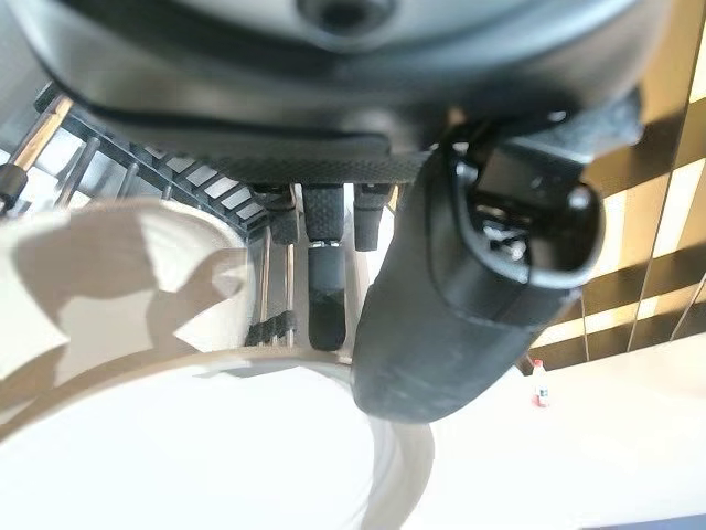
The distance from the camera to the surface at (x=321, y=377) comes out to 14.6 cm.
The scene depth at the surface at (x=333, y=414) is 15.7 cm.
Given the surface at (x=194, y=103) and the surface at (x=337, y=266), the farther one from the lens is the surface at (x=337, y=266).
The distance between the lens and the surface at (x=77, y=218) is 17.3 cm.
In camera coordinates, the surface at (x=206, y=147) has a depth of 6.3 cm.
